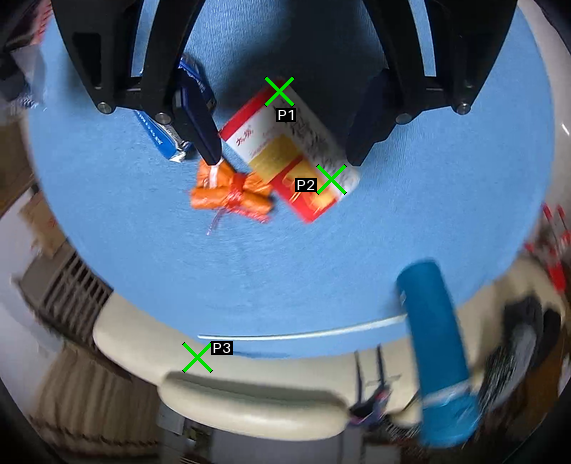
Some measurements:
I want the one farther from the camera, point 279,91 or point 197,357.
point 197,357
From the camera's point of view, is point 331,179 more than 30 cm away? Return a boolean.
false
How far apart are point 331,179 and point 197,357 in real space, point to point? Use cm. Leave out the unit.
60.4
